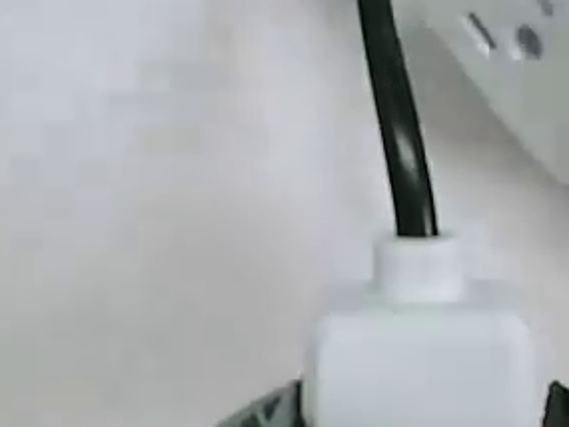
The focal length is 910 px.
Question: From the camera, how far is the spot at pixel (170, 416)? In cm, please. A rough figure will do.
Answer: 18 cm

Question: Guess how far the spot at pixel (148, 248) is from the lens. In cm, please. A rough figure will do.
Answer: 16 cm

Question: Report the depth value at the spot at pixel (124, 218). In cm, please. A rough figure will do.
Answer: 16 cm

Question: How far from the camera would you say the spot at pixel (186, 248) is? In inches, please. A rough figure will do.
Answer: 6 in

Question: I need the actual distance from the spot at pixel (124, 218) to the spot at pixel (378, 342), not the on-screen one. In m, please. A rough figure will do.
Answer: 0.07 m

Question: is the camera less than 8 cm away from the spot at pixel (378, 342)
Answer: no

